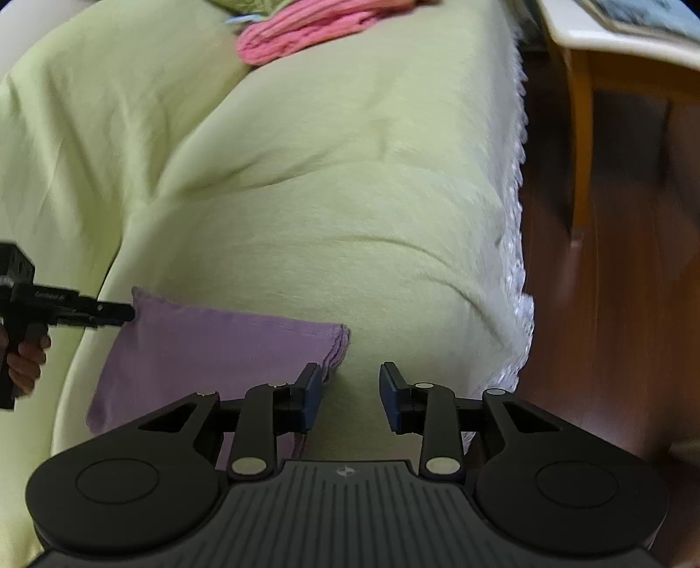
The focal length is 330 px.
3D dist the spot at pixel <187, 267> to the spot at pixel <220, 270>: 7.3 centimeters
depth of the spot at pixel <258, 419>: 7.5 centimeters
the spot at pixel <273, 238> depth from viewpoint: 28.8 centimeters
estimated depth of the spot at pixel <231, 355>: 22.6 centimeters
